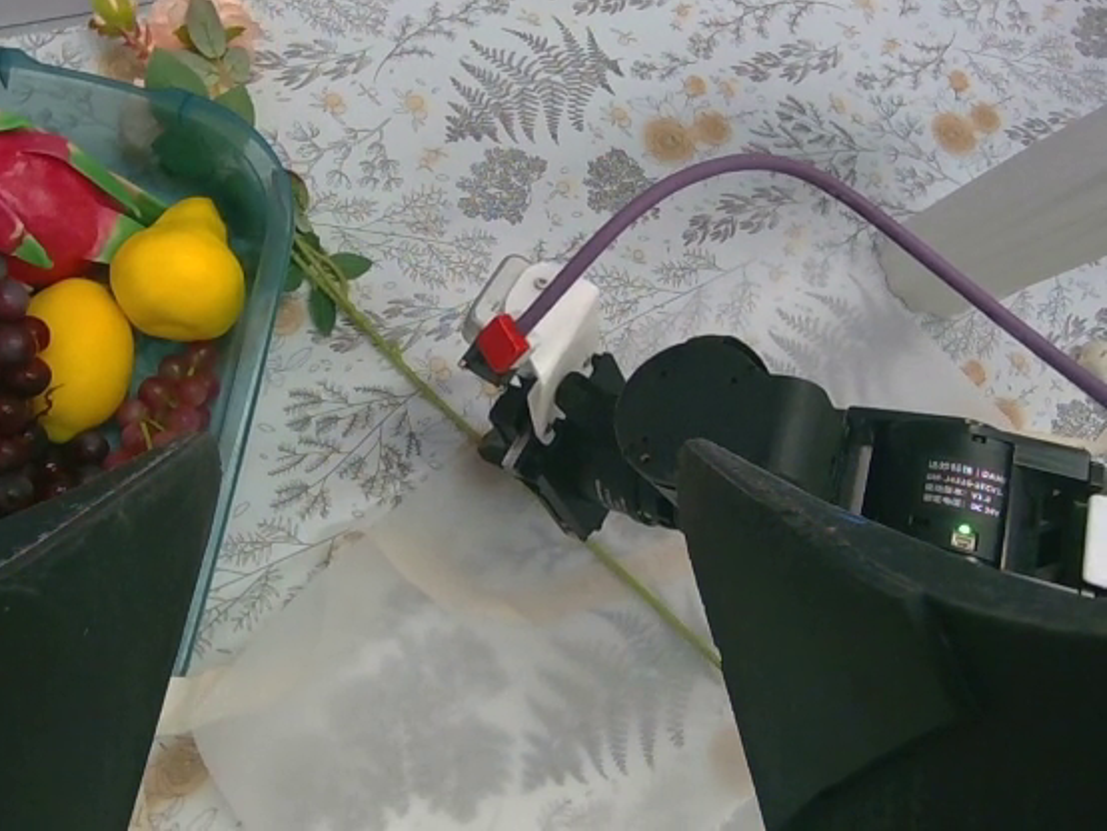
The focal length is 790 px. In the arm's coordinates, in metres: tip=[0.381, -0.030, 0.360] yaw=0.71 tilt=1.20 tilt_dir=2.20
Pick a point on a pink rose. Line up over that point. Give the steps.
Pink rose: pixel (168, 12)
Going straight down, the gripper lands at: (336, 562)
Offset right in the picture ≈ -0.123 m
Offset up in the picture ≈ 0.323 m
Picture right, in the arm's axes = (cos(yaw), sin(yaw)) = (cos(0.71), sin(0.71)) = (0.758, 0.652)
Picture up, in the arm's axes = (-sin(yaw), cos(yaw)) = (-0.652, 0.758)
Move = offset right · picture right + offset up · picture up = -0.123 · (0.758, 0.652) + 0.323 · (-0.652, 0.758) = (-0.304, 0.165) m
Target = tip + move = (0.381, -0.030) + (-0.304, 0.165) = (0.077, 0.135) m
Length of the move = √((-0.304)² + 0.165²) = 0.346 m
Lined up before moving (within 0.02 m)? 0.346 ≥ 0.02, so no
